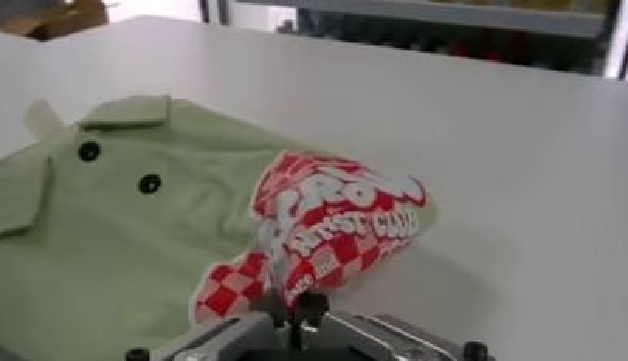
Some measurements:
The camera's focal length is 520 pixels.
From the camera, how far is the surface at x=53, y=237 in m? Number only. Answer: 0.30
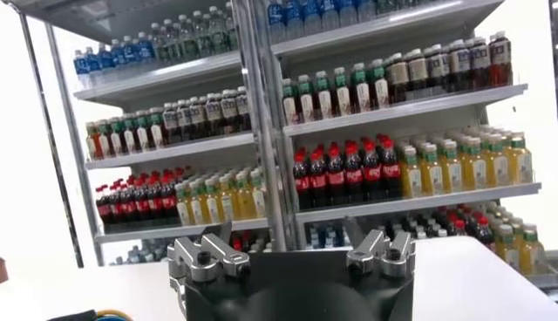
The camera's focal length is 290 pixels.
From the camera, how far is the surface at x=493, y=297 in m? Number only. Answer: 0.40
